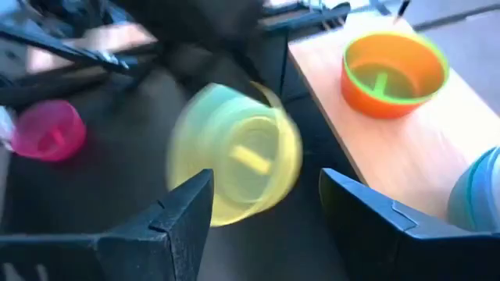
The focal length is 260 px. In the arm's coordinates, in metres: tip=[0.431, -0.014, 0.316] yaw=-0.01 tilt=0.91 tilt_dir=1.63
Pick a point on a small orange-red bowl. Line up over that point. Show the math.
Small orange-red bowl: pixel (394, 65)
Spot straight below the gripper: (276, 264)
Offset right in the image ≈ 0.172 m
Offset up in the image ≈ 0.227 m
Image right, in the arm's axes = (cos(yaw), sin(yaw)) = (cos(-0.01), sin(-0.01)) = (1.000, -0.010)
Image up, in the arm's axes = (-sin(yaw), cos(yaw)) = (0.010, 1.000)
Move = offset right × image right + offset up × image up = 0.172 × (1.000, -0.010) + 0.227 × (0.010, 1.000) = (0.174, 0.225) m
New position = tip + move = (0.431, -0.014) + (0.174, 0.225) = (0.605, 0.211) m
Length of the move = √(0.174² + 0.225²) = 0.284 m
Lined up before moving (within 0.02 m)? 0.284 ≥ 0.02, so no
